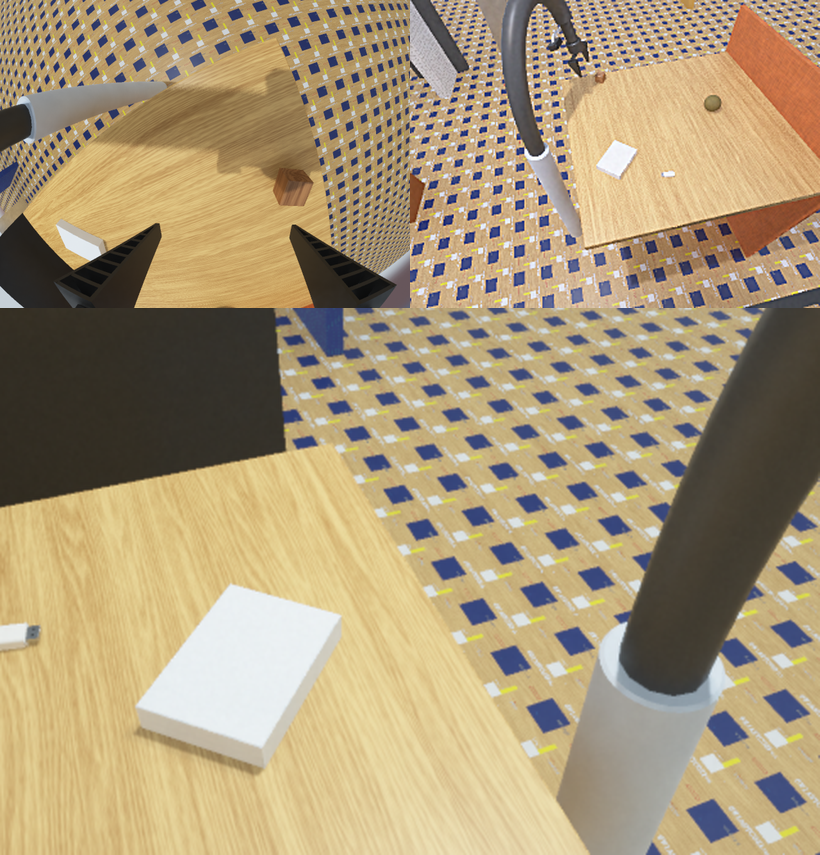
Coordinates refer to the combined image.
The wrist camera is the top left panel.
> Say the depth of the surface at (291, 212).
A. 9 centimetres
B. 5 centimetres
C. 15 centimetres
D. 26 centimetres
D. 26 centimetres
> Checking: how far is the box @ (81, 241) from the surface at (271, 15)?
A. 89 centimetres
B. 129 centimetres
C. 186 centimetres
B. 129 centimetres
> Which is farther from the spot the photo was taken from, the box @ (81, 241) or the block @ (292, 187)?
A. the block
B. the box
B. the box
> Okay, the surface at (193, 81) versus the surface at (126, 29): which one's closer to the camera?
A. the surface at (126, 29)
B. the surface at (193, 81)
B. the surface at (193, 81)
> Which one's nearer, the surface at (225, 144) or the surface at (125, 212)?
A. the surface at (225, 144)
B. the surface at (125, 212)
A. the surface at (225, 144)
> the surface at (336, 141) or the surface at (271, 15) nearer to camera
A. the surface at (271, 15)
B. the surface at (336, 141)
A. the surface at (271, 15)
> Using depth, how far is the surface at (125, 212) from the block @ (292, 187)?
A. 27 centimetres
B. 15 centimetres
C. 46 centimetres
A. 27 centimetres
